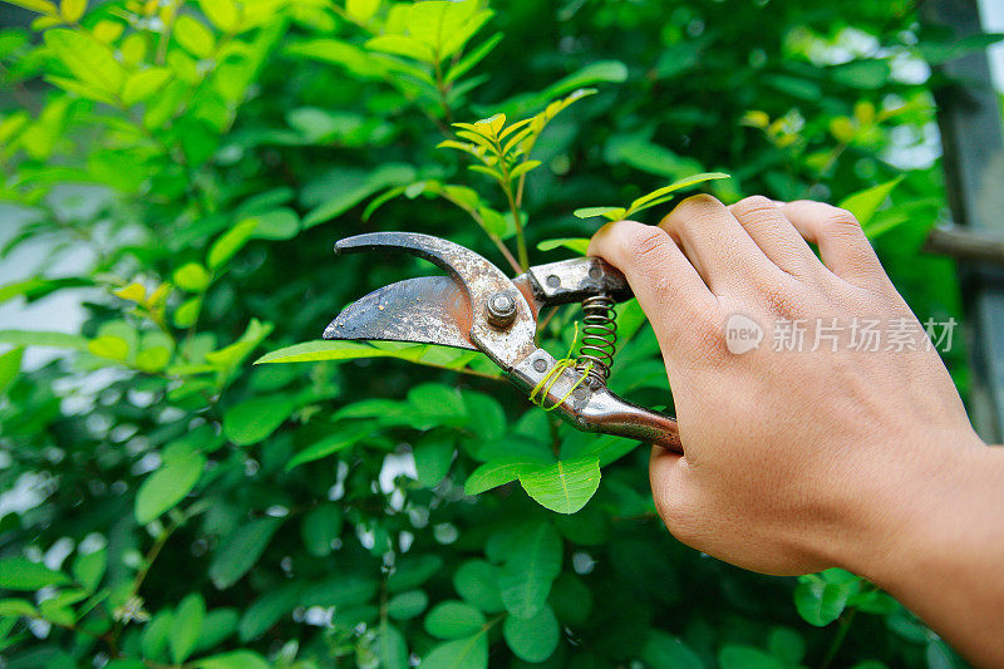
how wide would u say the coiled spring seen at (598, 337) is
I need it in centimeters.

Maybe 1.2 centimeters.

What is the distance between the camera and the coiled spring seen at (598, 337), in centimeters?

27.5 centimeters from the camera.

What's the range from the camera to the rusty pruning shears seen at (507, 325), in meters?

Maybe 0.265 meters.

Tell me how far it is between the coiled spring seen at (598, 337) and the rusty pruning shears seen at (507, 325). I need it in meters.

~0.035 meters

